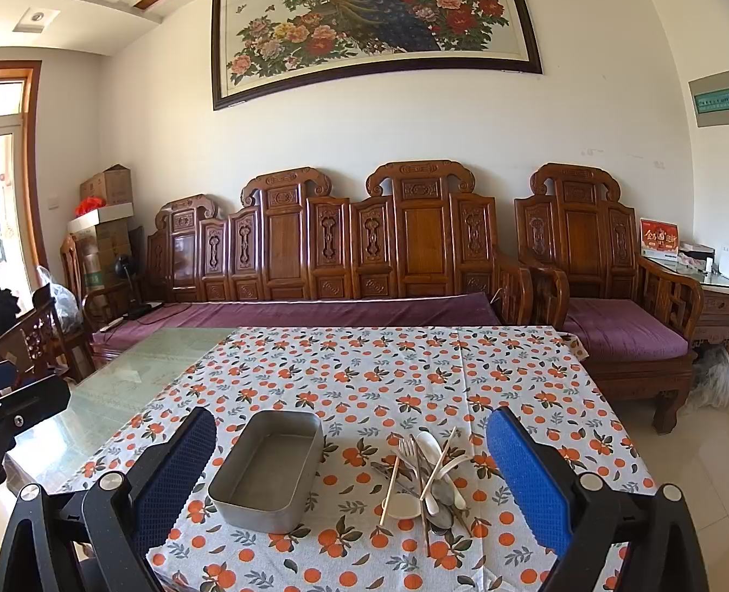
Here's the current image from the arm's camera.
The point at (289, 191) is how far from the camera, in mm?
1665 mm.
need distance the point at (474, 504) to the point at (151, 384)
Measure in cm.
79.9 cm.
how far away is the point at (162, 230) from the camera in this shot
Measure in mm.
1886 mm.
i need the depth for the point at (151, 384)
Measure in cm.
72.6 cm.
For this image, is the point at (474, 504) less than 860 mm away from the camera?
Yep.
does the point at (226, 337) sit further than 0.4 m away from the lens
Yep.
